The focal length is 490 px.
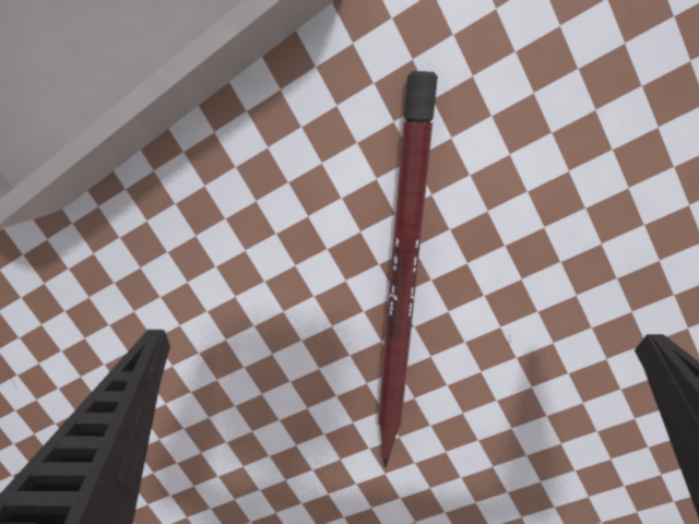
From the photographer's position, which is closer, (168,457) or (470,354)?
(470,354)

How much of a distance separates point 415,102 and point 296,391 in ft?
0.325

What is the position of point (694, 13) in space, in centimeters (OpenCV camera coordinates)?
(8.2, -5.9, 12.2)

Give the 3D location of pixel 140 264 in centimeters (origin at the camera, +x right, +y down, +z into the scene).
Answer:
(-6.8, 0.1, 15.6)

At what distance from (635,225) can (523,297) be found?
0.114 feet

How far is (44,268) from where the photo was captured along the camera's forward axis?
16.0 cm

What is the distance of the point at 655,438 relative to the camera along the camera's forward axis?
0.158 metres

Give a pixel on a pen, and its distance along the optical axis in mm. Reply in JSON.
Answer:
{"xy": [405, 250], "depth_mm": 138}

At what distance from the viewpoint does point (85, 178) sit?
0.439ft

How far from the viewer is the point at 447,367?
0.157 meters

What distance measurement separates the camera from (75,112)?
139mm

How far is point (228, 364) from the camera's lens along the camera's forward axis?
0.165 meters

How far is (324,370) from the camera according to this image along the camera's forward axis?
16.2 cm

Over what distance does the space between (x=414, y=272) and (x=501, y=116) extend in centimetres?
4.8

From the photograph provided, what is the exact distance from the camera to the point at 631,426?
15.8 centimetres
